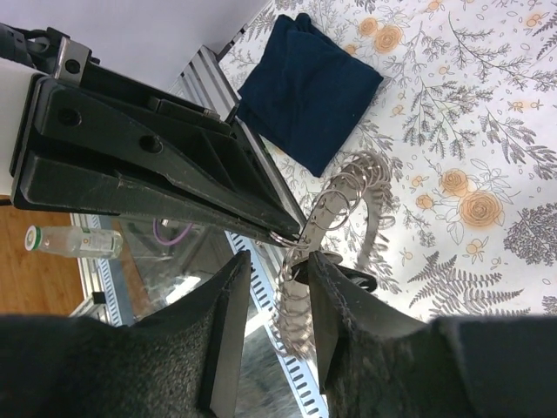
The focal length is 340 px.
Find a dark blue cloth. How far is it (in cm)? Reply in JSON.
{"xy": [306, 95], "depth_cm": 48.3}
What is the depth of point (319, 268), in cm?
11.6
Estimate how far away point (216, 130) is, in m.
0.204
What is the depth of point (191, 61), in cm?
71.2
